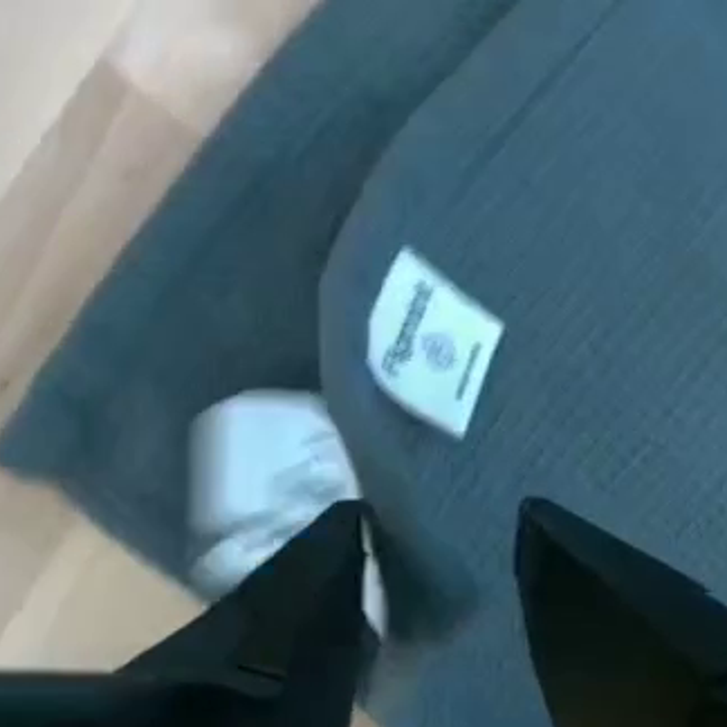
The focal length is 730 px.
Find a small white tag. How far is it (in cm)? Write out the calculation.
Pixel: (431, 328)
Endpoints: (398, 402), (460, 293)
Size in pixels = sqrt((460 - 398)^2 + (402 - 293)^2) = 125 px
Physical size ≈ 2.6 cm
Depth = focal length * physical size / size in pixels = 730 * 2.6 / 125 = 15.2 cm
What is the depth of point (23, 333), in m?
0.13
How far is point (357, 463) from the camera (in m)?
0.15
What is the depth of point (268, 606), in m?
0.07
